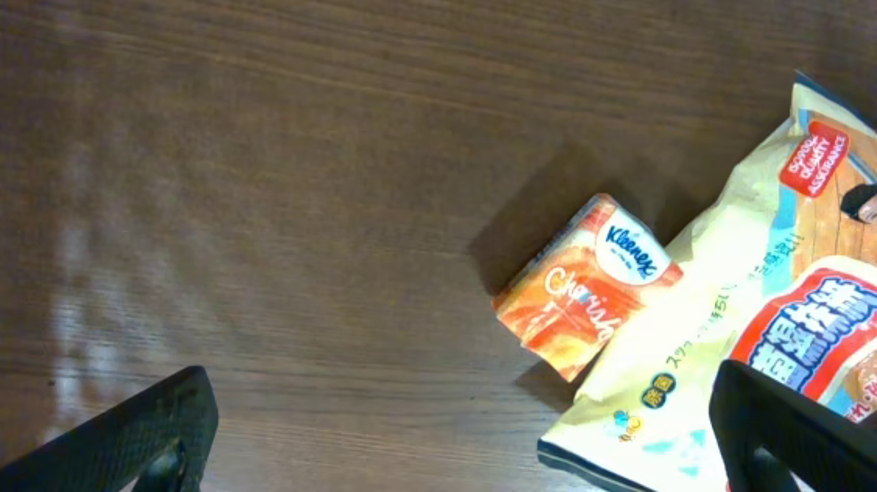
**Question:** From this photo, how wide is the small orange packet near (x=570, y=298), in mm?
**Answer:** 49 millimetres

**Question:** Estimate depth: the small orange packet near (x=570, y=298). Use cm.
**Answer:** 22.7 centimetres

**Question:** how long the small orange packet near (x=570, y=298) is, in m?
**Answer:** 0.076 metres

